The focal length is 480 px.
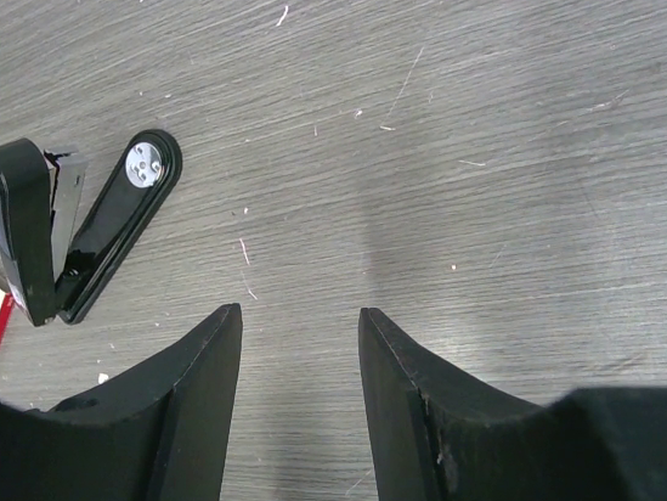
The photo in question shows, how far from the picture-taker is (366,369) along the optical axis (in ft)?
0.423

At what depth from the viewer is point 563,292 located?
0.773 ft

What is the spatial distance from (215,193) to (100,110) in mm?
108

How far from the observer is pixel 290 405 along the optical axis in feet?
0.944

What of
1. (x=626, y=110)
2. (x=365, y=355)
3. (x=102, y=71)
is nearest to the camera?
(x=365, y=355)

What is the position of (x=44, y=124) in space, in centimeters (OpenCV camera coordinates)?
(-21.0, -9.1, 33.4)

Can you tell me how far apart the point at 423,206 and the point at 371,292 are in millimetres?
55

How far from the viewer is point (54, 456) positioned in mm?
44

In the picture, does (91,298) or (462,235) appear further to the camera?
(91,298)

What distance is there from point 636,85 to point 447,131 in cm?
8.2

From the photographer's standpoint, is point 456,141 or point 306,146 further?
point 306,146

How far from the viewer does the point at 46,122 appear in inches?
13.12

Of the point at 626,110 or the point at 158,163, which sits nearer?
the point at 626,110

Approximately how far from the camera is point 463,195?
24.7 cm

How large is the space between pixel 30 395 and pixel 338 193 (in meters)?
0.299

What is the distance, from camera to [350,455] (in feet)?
0.911

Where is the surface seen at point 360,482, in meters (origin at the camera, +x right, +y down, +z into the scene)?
(0.016, 0.136, 0.277)

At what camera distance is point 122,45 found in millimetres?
307

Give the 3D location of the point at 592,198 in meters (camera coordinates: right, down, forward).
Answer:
(0.120, -0.024, 0.229)

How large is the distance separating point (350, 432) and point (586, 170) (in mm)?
185

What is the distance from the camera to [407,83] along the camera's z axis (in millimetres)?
251

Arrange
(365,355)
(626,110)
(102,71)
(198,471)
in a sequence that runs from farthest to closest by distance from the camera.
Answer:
(102,71), (626,110), (365,355), (198,471)

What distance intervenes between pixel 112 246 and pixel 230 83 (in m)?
0.134
